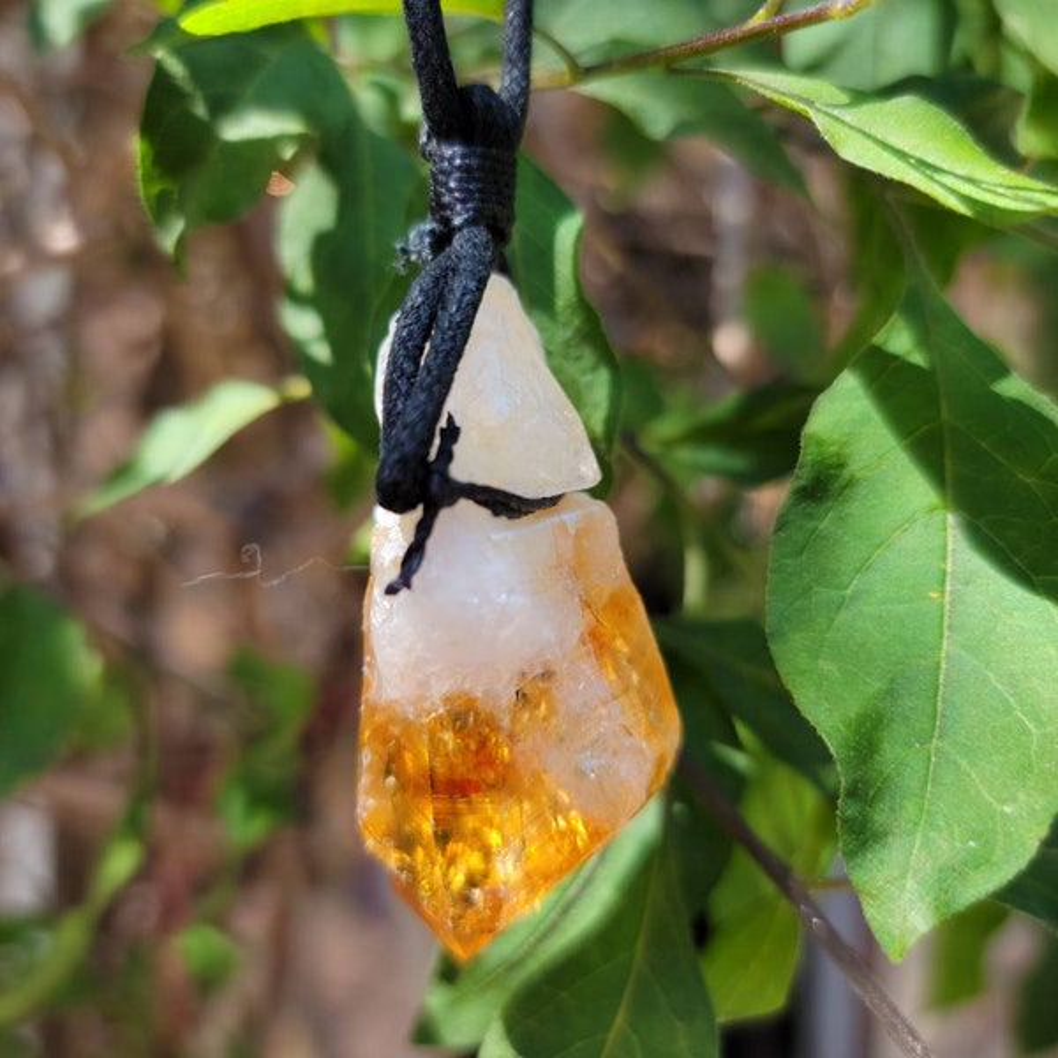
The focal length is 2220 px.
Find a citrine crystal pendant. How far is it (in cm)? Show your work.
Location: (506, 676)
Edges: (469, 956), (506, 284)
Apparent size = sqrt((506 - 469)^2 + (956 - 284)^2) = 673 px
True size ≈ 4.4 cm
Distance = focal length * true size / apparent size = 2220 * 4.4 / 673 = 14.5 cm
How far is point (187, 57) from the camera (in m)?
0.173
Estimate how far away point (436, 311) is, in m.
0.140
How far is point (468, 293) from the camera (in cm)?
13.9
